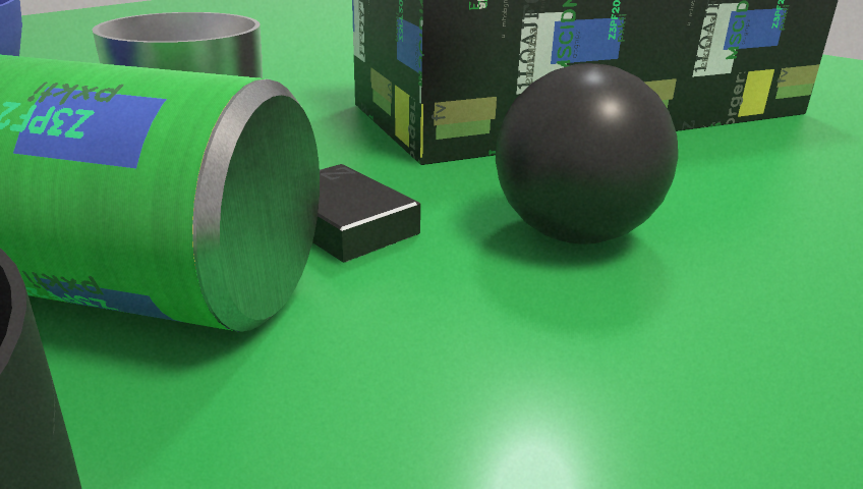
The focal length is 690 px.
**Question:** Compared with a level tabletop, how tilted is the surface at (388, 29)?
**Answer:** about 90 degrees

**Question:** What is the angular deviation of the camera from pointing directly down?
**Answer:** about 62 degrees

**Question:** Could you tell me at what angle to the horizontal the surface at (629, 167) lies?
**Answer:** about 77 degrees

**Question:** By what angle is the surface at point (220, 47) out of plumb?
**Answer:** about 1 degree

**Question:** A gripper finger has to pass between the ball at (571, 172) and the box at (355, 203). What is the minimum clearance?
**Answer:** about 1.2 inches

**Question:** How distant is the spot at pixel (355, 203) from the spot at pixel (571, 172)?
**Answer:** about 3.2 inches

